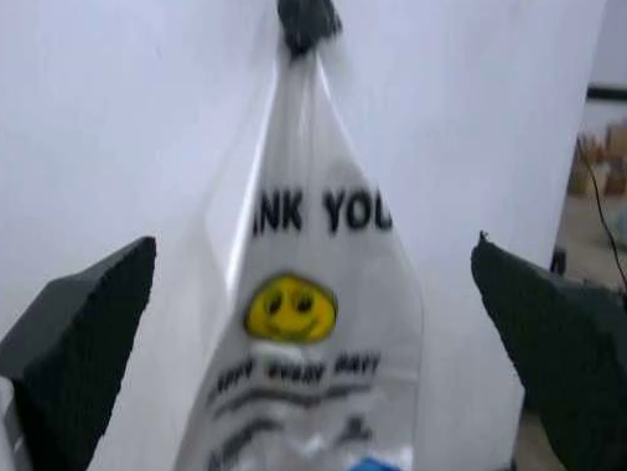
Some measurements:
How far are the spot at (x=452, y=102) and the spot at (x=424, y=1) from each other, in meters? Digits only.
0.104
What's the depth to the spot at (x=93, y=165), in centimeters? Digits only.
33.5
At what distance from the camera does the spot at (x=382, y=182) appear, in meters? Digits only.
0.498
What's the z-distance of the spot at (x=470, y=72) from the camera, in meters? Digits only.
0.534
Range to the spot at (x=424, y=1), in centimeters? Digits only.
47.6
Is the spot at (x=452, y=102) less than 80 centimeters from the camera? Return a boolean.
True
